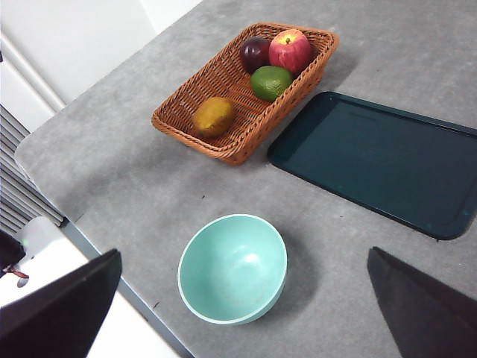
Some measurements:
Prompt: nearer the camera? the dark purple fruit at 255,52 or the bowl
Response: the bowl

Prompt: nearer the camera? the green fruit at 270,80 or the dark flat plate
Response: the dark flat plate

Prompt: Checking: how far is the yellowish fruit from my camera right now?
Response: 51.5 cm

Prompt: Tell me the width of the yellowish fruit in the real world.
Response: 7.0 cm

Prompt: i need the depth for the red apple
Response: 52.8 cm

